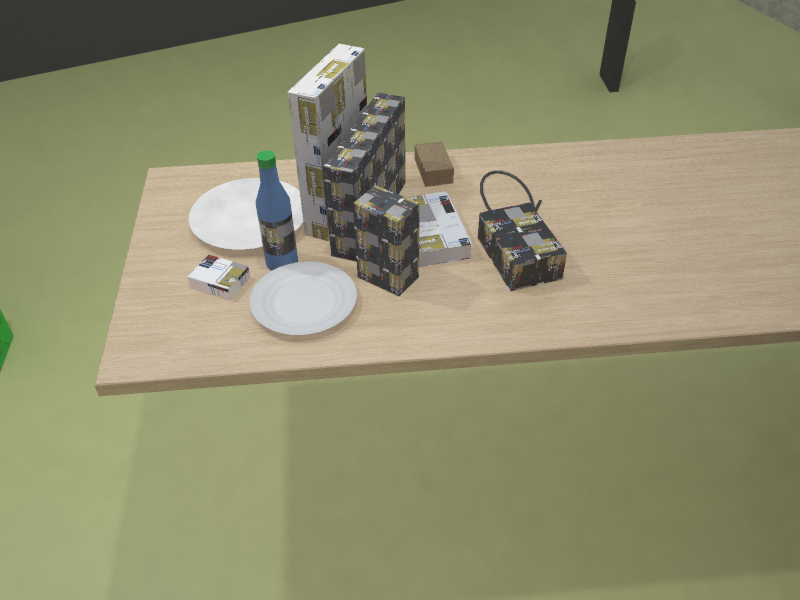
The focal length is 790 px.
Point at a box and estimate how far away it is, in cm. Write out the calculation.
Location: (387, 239)
Opposite edges: (386, 190), (386, 290)
Span in the image = 290 - 190 = 100 px
Actual span ≈ 17.9 cm
Depth = focal length * actual span / span in the image = 790 * 17.9 / 100 = 141.4 cm
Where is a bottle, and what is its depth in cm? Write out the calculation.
Location: (274, 215)
Opposite edges: (257, 212), (290, 206)
Span in the image = sqrt((290 - 257)^2 + (212 - 206)^2) = 34 px
Actual span ≈ 5.6 cm
Depth = focal length * actual span / span in the image = 790 * 5.6 / 34 = 130.1 cm
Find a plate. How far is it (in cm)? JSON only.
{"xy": [235, 214], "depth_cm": 155.5}
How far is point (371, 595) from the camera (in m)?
1.781
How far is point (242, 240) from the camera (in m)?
1.493
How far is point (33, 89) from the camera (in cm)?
350.5
